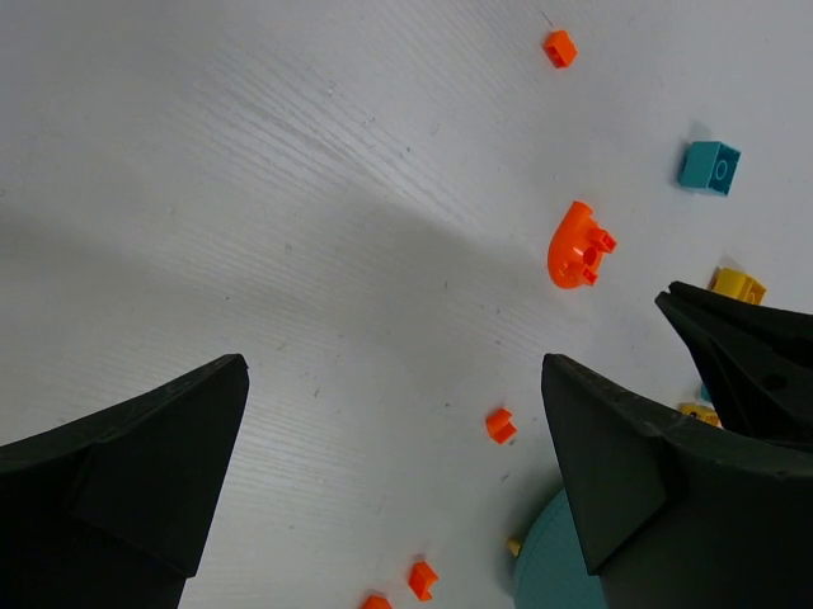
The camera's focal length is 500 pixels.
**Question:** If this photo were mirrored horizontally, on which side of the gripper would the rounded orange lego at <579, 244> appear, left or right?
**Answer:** Left

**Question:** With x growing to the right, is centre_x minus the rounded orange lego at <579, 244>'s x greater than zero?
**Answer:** No

